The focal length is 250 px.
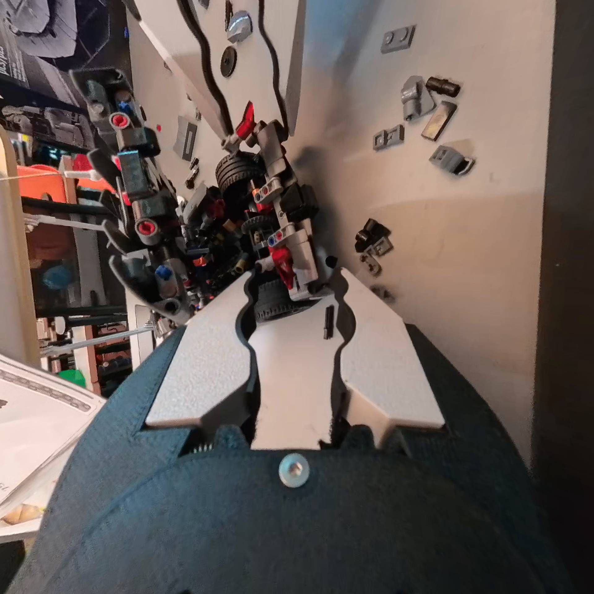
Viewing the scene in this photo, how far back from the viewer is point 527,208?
0.11m

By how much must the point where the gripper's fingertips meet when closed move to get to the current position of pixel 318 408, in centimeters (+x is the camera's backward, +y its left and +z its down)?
(-4.9, -1.7, 10.6)

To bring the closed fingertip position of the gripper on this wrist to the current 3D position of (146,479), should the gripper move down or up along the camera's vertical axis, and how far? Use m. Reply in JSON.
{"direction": "down", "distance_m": 0.051}

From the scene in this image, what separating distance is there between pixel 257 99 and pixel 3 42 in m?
0.37

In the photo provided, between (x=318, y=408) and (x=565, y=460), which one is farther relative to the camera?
(x=318, y=408)

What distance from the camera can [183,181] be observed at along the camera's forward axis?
32.2 cm

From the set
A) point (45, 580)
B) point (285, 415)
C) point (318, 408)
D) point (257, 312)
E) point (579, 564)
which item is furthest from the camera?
point (285, 415)

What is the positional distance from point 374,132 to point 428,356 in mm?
138

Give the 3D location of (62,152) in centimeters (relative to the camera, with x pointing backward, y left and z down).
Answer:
(-197.6, 186.1, -114.4)

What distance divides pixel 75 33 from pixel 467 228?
0.58 metres

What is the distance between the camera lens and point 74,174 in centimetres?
38.8

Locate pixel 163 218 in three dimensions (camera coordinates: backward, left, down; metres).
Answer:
(-0.103, 0.055, -0.032)

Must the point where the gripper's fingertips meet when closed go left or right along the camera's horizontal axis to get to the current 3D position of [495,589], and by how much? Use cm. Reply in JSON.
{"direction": "right", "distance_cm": 2.9}

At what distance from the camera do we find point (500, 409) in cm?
12.1

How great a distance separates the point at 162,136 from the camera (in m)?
0.35

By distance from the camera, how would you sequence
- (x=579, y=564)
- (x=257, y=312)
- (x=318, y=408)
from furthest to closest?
1. (x=318, y=408)
2. (x=257, y=312)
3. (x=579, y=564)

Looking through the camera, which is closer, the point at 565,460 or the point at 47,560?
the point at 47,560

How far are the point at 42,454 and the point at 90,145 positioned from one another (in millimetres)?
449

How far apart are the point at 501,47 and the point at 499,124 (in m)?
0.03

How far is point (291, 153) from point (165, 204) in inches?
5.09

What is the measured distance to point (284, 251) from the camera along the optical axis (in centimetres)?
14.9

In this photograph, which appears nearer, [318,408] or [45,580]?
[45,580]

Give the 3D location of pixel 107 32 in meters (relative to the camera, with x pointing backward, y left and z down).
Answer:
(-0.387, 0.295, -0.412)

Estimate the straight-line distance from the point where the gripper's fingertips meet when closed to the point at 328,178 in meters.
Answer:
0.07

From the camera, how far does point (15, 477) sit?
23.9 centimetres

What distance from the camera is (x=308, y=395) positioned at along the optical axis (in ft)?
0.68

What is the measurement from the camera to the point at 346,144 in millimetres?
164
